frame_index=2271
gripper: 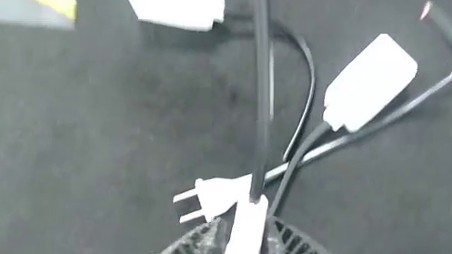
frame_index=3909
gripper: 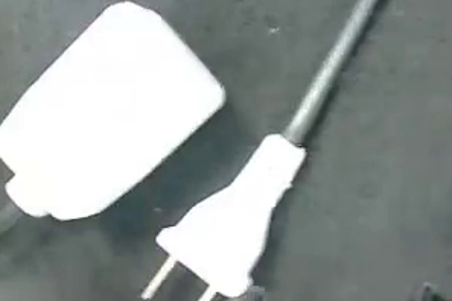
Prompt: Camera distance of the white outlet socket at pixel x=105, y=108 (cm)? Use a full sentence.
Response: The distance from the camera to the white outlet socket at pixel x=105, y=108 is 15.7 cm.

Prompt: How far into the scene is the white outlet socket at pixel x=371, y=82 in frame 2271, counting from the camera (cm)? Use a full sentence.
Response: The z-distance from the camera to the white outlet socket at pixel x=371, y=82 in frame 2271 is 23.9 cm.

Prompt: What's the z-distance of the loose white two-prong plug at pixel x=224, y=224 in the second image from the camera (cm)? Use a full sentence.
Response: The distance from the camera to the loose white two-prong plug at pixel x=224, y=224 in the second image comes out to 16.6 cm.

